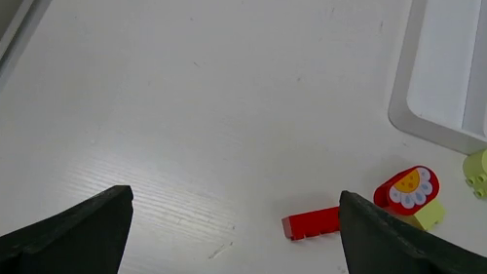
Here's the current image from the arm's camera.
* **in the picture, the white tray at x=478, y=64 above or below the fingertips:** above
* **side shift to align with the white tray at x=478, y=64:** right by 0.286 m
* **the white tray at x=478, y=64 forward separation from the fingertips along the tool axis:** 0.301 m
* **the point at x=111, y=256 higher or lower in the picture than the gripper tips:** lower
